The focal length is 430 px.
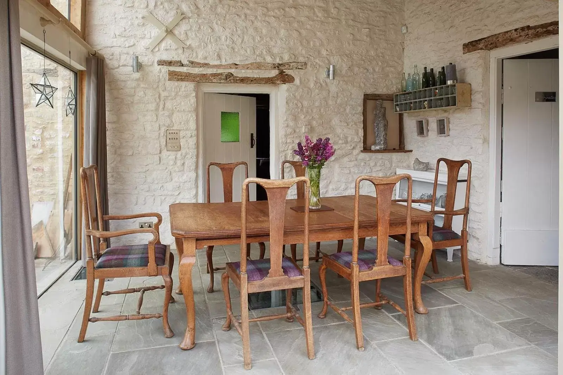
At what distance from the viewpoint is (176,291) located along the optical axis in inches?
143

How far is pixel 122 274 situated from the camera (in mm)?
2699

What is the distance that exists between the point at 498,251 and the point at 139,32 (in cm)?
467

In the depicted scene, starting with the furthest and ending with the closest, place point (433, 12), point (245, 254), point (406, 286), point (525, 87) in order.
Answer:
point (433, 12) > point (525, 87) > point (406, 286) > point (245, 254)

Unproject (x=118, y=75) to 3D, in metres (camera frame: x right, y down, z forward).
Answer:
(-1.90, -1.31, 4.98)

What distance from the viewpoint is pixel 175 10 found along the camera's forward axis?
506 centimetres

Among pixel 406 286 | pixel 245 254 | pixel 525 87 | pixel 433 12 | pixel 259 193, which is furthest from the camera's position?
pixel 259 193

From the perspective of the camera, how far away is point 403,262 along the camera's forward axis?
282cm

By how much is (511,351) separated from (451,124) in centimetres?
298

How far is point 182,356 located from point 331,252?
111 inches

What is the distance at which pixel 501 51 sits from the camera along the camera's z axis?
4297mm

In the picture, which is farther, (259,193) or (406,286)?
(259,193)

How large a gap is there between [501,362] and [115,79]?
465cm

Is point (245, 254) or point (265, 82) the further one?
point (265, 82)

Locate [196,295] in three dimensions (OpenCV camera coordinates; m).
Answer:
(-0.71, 0.90, 3.58)

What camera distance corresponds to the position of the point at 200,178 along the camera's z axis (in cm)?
532

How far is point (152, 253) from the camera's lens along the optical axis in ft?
8.85

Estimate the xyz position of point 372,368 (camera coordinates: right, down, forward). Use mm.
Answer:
(511, 1022, 2416)

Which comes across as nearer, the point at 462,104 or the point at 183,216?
the point at 183,216

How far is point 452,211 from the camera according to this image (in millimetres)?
3623

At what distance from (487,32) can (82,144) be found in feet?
14.5

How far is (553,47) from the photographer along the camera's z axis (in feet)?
12.6

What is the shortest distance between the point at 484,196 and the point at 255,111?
3153 millimetres
